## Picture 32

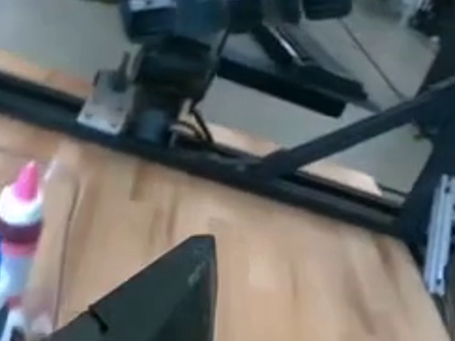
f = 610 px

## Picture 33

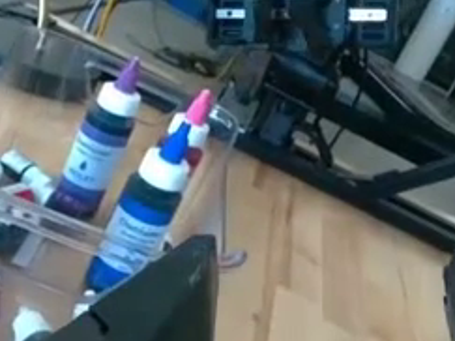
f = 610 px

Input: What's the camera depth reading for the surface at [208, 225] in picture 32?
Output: 68.3 cm
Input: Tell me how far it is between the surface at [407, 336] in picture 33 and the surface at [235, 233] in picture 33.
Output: 16.4 cm
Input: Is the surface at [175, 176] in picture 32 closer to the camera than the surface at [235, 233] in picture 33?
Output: No
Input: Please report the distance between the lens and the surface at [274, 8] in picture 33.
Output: 58.5 cm
